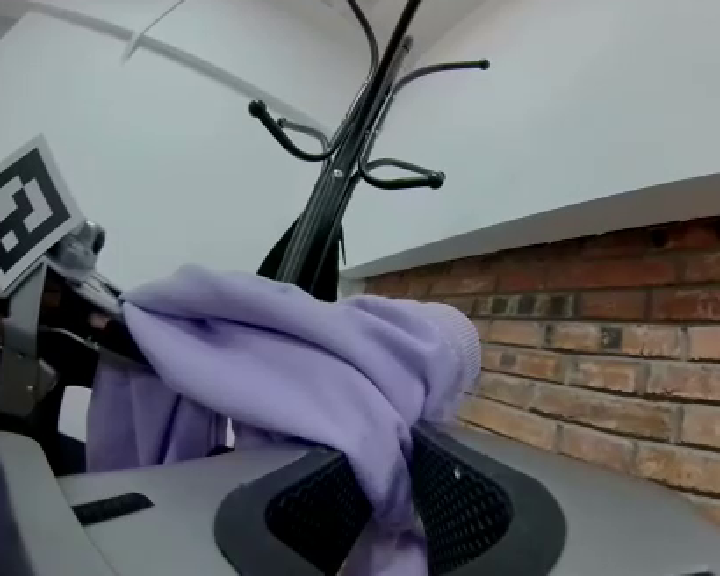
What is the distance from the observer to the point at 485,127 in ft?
1.80

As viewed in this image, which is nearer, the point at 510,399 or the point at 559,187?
the point at 559,187

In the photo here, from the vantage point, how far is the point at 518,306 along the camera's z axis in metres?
0.48

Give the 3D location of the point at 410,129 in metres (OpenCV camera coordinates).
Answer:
(0.193, -0.658, 0.985)

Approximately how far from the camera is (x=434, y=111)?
0.85m

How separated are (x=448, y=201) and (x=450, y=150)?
0.20 m

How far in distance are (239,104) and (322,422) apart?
150.2cm

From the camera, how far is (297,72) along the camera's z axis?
1197mm

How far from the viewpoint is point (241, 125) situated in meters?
1.12

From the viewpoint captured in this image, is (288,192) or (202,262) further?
(288,192)

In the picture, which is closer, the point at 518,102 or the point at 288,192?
the point at 518,102

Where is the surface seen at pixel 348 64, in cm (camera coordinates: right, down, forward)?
(-10.1, -134.2, 132.7)

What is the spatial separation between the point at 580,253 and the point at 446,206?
0.999 feet

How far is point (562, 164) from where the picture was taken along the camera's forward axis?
0.33m

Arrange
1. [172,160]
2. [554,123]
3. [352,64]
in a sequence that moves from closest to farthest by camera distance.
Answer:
[554,123]
[172,160]
[352,64]

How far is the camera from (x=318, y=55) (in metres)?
1.25

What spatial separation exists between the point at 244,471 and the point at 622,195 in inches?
17.83

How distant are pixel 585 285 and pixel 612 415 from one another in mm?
222

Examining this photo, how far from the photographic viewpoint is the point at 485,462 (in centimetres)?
6.5

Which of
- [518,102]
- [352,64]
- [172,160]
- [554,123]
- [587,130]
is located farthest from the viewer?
[352,64]

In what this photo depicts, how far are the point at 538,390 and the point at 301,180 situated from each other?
127.8 centimetres

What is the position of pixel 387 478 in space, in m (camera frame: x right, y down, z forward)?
(0.009, 0.072, 0.086)

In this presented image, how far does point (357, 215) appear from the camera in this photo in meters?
1.12
